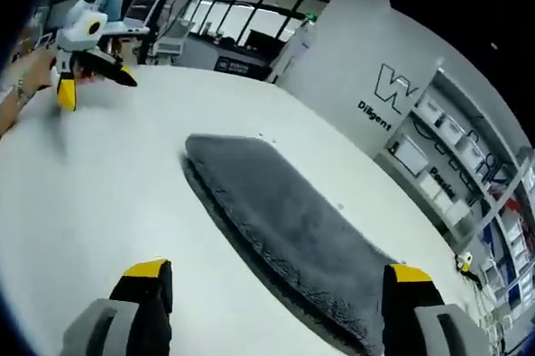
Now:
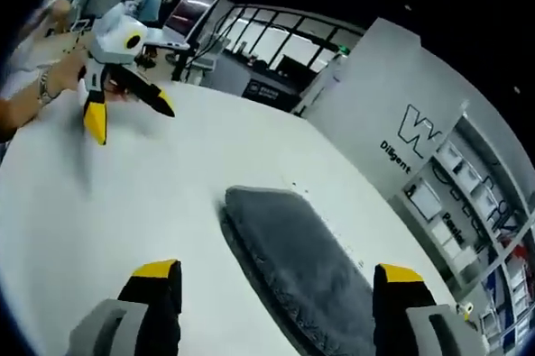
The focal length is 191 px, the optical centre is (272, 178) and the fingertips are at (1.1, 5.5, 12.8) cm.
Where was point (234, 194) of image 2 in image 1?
[193, 140]
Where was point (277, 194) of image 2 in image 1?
[239, 139]
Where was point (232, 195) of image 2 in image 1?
[191, 141]
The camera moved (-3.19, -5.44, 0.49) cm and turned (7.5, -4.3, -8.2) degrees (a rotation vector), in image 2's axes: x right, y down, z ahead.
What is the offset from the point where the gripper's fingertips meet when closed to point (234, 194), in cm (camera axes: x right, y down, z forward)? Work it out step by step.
Match in image 1: (193, 140)
Lens distortion: too large to triangulate
Depth by eye ≈ 25.6 cm
Right of the camera = (x - centre x) * depth / focal length = (234 - 272) * 25.6 / 191 = -5.1 cm
Down from the camera = (y - centre y) * depth / focal length = (194 - 178) * 25.6 / 191 = 2.1 cm
Offset = (right, down, depth) - fingertips = (-5.1, 2.1, 25.6) - (1.1, 5.5, 12.8) = (-6.2, -3.4, 12.8) cm
Would the fingertips close on that exact spot? no
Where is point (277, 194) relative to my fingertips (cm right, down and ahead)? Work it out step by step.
Match in image 1: (239, 139)
Lens distortion: small
Without the rotation = (239, 139) rotated by (-7.5, 4.3, 8.2) degrees = (258, 162)
Shift in y = 162 - 194 = -32 px
Pixels from centre = 162 - 178 = -16 px
Depth = (focal length * move down - pixels from centre * move ahead) / shift = (191 * (-5.44) - (-16) * 0.49) / (-32) = (-1039.04 - (-7.84)) / (-32) = -1031.2 / (-32) = 32.2 cm
Right of the camera = (x - centre x) * depth / focal length = (277 - 272) * 32.2 / 191 = 0.8 cm
Down from the camera = (y - centre y) * depth / focal length = (194 - 178) * 32.2 / 191 = 2.7 cm
Offset = (right, down, depth) - fingertips = (0.8, 2.7, 32.2) - (1.1, 5.5, 12.8) = (-0.3, -2.8, 19.4) cm
Would the fingertips close on that exact spot? no
